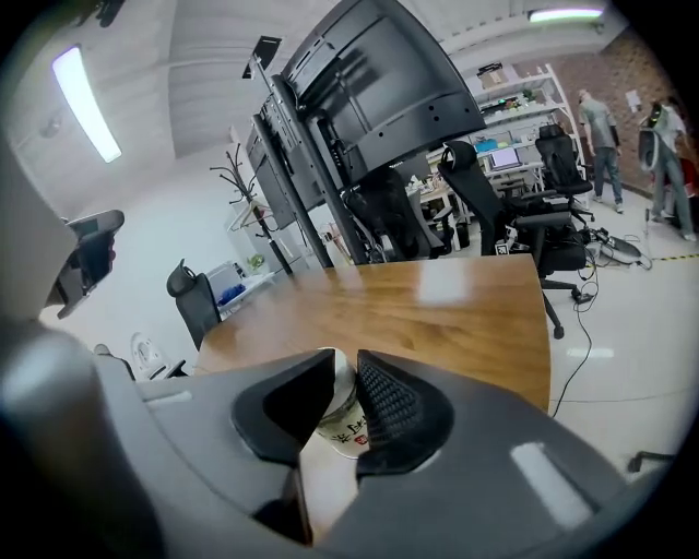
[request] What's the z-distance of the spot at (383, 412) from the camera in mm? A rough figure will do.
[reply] roughly 71 mm
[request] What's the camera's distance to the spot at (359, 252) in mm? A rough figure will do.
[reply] roughly 534 mm
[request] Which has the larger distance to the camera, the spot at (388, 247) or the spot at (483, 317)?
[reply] the spot at (388, 247)
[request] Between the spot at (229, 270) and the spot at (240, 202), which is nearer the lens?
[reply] the spot at (229, 270)
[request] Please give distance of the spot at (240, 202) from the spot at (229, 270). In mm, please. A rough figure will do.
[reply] roughly 712 mm
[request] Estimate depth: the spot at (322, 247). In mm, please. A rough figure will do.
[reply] roughly 666 mm
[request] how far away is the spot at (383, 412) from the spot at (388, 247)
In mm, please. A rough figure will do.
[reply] roughly 1012 mm
